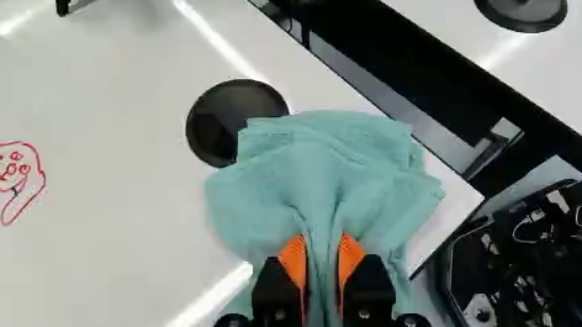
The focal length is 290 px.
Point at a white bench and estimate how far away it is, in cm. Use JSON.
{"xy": [98, 295], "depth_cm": 20.9}
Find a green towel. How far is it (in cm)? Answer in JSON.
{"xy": [339, 178], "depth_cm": 20.5}
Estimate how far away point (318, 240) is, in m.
0.18
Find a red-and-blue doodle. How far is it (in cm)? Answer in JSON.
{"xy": [14, 172], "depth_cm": 24.5}
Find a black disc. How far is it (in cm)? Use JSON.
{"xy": [215, 131], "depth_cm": 24.9}
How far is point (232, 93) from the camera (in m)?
0.26
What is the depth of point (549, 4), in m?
0.27
